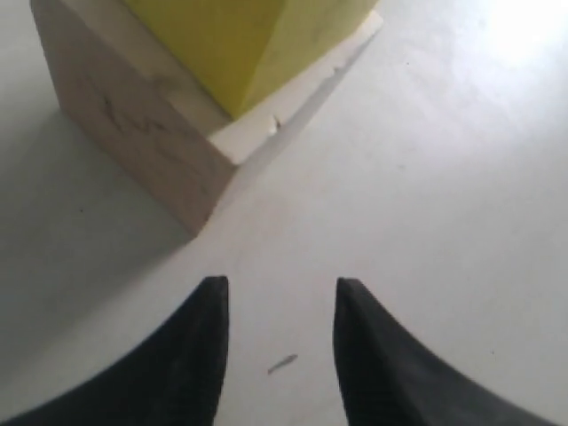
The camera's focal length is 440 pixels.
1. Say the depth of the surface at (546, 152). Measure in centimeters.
About 27.0 centimeters.
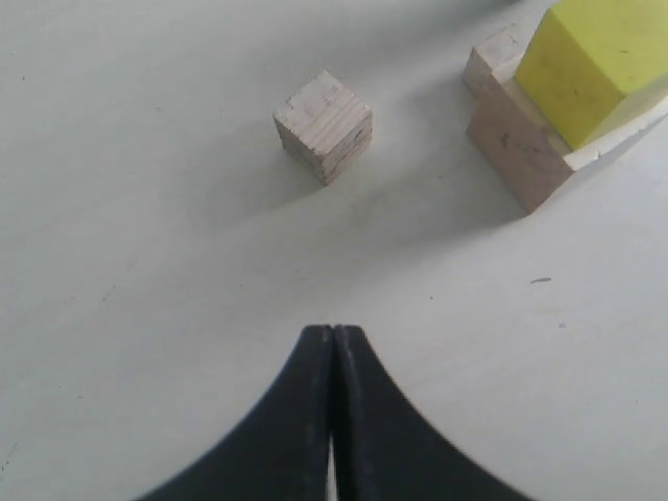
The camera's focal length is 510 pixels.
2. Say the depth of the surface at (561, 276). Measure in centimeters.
About 35.9 centimeters.
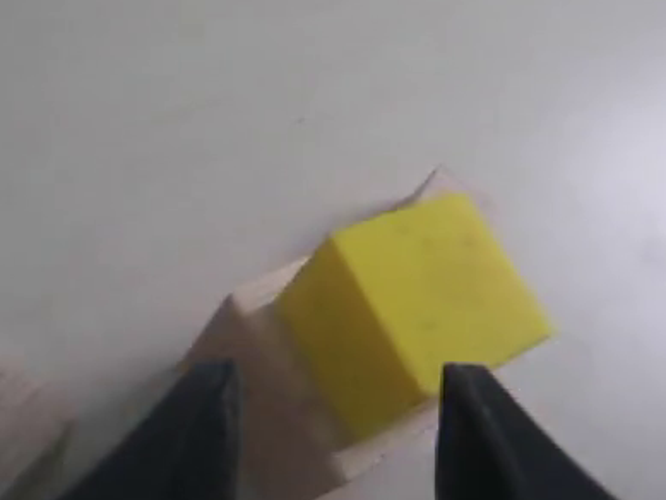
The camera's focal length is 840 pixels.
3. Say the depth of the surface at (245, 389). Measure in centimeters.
About 33.9 centimeters.
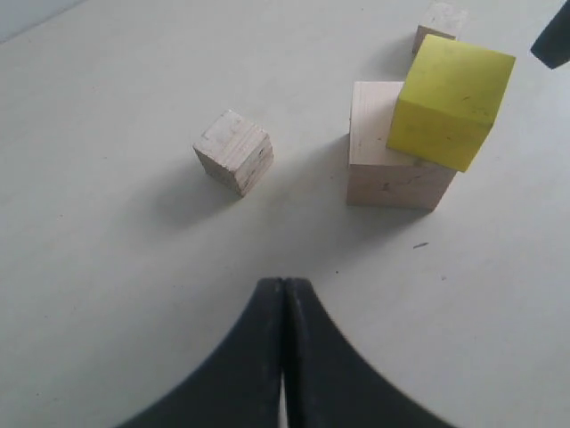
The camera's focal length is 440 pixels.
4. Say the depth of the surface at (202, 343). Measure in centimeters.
About 36.3 centimeters.
